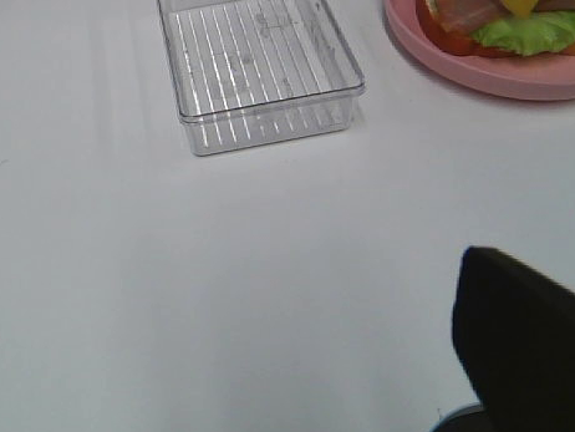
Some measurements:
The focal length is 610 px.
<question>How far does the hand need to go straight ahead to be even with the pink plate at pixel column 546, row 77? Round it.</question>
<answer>35 cm</answer>
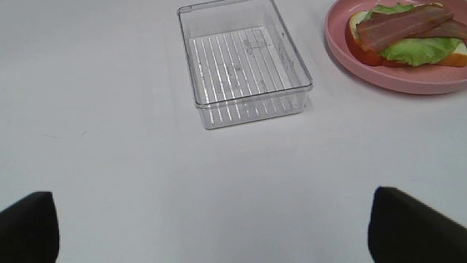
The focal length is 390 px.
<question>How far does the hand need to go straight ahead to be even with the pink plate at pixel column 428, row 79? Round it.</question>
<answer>35 cm</answer>
